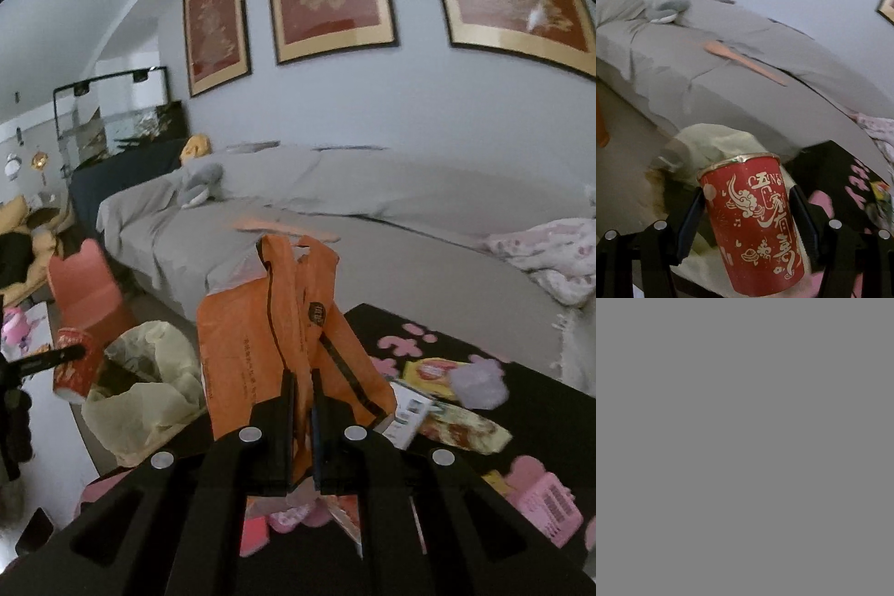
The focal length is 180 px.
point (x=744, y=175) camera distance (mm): 98
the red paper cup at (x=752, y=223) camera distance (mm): 91
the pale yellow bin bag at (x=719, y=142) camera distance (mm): 295
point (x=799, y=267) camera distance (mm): 90
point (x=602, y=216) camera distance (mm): 506
